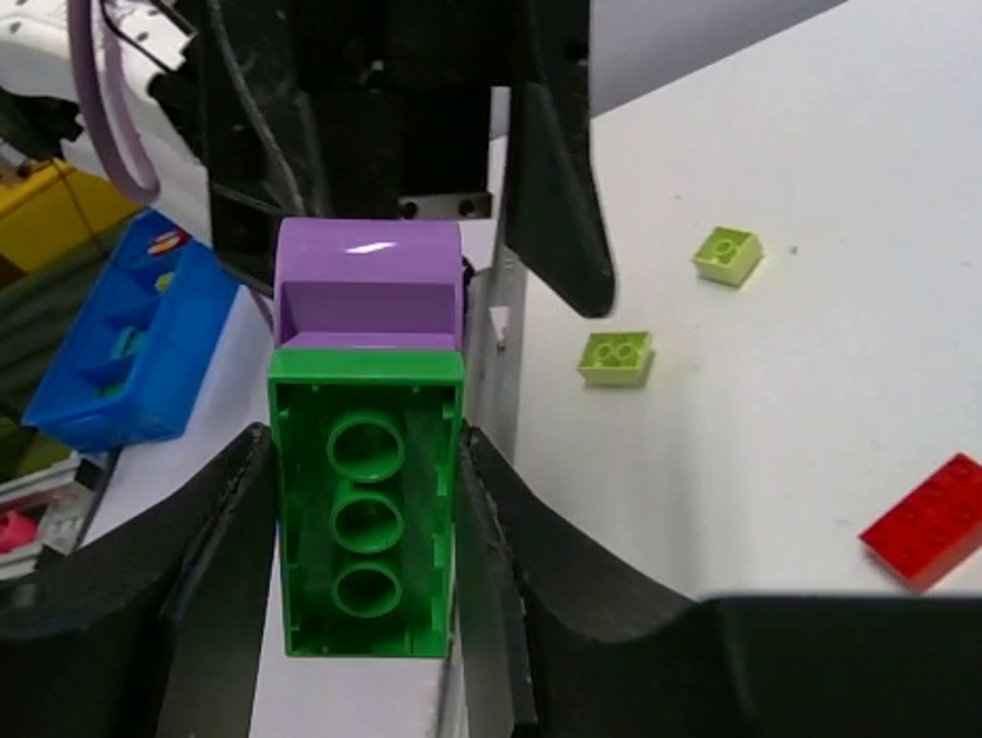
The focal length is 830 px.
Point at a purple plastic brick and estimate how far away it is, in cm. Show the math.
Pixel: (359, 283)
Endpoints: (274, 282), (462, 286)
Size in pixels = sqrt((462 - 274)^2 + (286 - 282)^2) = 188 px
True size ≈ 3.2 cm
Depth = focal length * true size / size in pixels = 830 * 3.2 / 188 = 14.1 cm
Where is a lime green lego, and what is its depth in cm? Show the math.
Pixel: (618, 357)
Endpoints: (582, 359), (652, 359)
Size in pixels = 652 - 582 = 70 px
True size ≈ 4.9 cm
Depth = focal length * true size / size in pixels = 830 * 4.9 / 70 = 58.1 cm
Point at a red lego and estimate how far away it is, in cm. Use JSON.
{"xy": [955, 513], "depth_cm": 37.8}
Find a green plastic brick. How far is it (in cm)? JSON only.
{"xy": [365, 420], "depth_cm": 13.6}
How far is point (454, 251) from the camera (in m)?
0.143
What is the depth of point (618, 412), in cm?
55.7
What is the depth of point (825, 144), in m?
0.588
